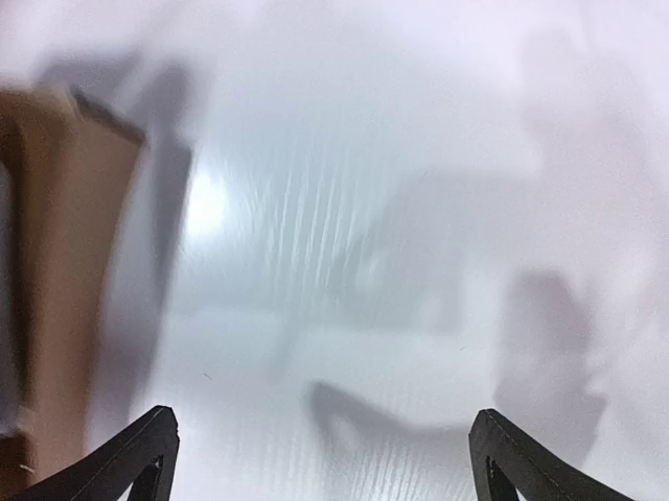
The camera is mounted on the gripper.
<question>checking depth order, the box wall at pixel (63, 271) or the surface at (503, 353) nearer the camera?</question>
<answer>Comparing the box wall at pixel (63, 271) and the surface at (503, 353), the smaller distance from the camera belongs to the box wall at pixel (63, 271).</answer>
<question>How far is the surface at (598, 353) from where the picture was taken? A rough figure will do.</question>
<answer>The estimated depth of the surface at (598, 353) from the camera is 15 cm.</answer>
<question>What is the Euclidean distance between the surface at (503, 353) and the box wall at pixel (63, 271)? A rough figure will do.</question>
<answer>The distance from the surface at (503, 353) to the box wall at pixel (63, 271) is 21 cm.</answer>
